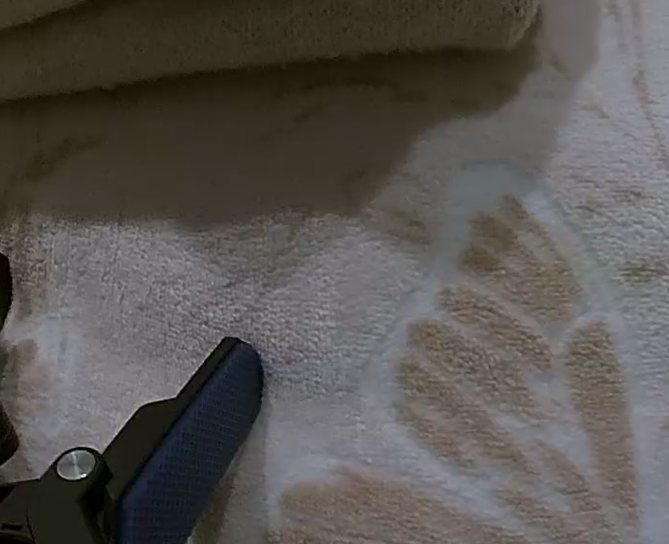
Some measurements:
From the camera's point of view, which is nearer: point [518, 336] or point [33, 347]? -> point [518, 336]
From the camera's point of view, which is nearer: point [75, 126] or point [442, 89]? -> point [442, 89]
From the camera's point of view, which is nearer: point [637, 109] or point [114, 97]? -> point [637, 109]
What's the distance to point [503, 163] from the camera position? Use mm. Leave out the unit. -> 114
